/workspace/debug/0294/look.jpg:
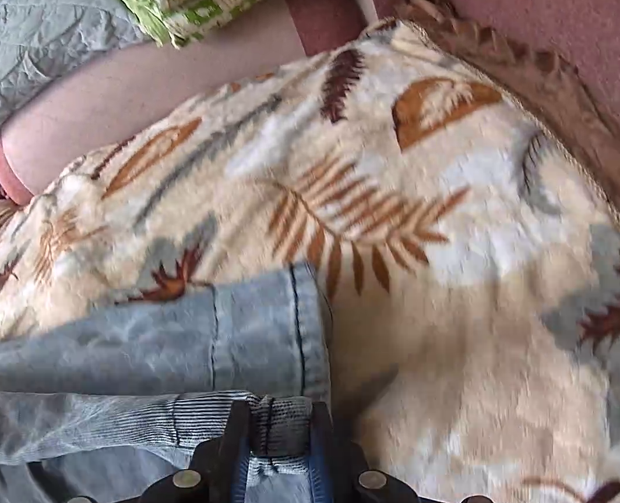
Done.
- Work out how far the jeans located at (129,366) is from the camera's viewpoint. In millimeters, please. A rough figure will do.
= 216
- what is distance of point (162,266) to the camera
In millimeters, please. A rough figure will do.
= 296
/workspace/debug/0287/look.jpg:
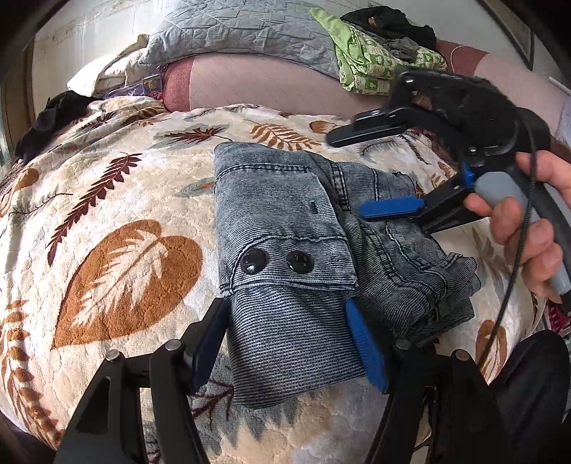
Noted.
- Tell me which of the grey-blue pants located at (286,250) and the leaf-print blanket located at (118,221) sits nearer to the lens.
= grey-blue pants
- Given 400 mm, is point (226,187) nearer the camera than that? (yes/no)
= Yes.
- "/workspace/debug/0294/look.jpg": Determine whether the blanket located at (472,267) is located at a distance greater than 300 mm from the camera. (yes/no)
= No.
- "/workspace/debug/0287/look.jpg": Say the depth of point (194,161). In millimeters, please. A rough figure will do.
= 271
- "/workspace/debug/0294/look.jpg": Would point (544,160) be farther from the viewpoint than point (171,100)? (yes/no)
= No.
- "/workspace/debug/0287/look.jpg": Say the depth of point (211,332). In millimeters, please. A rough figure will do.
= 86
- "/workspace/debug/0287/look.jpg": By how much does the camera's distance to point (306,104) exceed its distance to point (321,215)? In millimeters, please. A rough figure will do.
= 408
